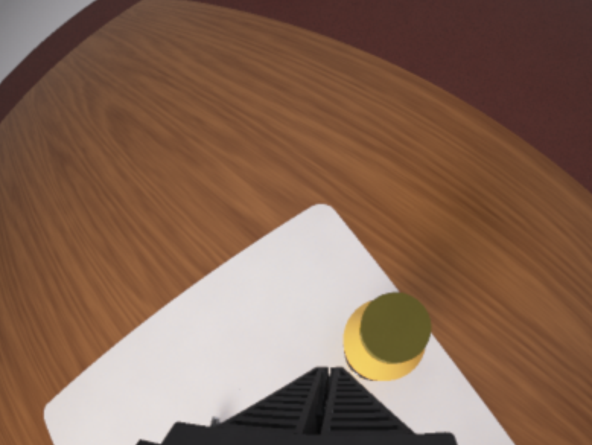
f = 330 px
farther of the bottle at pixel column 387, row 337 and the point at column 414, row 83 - the point at column 414, row 83
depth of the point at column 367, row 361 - 0.141 metres
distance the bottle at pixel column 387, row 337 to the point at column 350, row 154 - 0.242 metres
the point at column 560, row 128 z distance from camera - 1.075 metres
